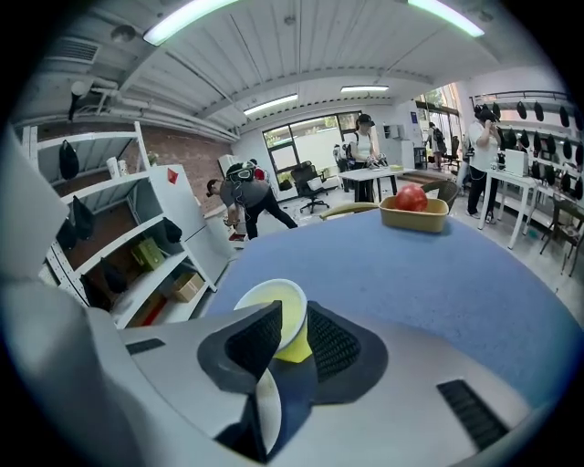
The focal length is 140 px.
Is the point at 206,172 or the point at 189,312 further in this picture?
the point at 206,172

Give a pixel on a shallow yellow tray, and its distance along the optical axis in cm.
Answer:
[414,215], 25.2 cm

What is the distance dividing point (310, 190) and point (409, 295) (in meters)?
3.110

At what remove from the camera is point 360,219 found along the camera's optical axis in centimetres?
39.2

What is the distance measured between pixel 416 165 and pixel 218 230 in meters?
6.164

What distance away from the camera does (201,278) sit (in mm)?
1312

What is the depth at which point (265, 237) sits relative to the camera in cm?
46.6

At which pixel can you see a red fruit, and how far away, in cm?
[411, 196], 26.2 cm

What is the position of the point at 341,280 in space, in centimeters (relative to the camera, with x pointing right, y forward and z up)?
(8.0, 22.3, -7.9)

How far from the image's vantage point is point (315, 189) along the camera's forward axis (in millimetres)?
2865

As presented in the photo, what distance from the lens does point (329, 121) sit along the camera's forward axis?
3.779 metres

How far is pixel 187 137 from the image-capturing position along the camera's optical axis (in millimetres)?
2025

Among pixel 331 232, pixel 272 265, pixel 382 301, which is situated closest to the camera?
pixel 382 301

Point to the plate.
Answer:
(266, 411)

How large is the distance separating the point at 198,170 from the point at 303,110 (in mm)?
3543

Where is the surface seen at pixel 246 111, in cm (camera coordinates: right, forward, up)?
(-101.0, 224.3, 259.1)

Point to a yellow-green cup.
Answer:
(291, 311)

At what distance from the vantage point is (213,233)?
1.779 m

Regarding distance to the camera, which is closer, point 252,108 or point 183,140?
point 183,140

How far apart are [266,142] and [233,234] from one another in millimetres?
3602

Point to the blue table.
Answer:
(429, 282)

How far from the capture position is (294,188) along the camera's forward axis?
443.3 cm
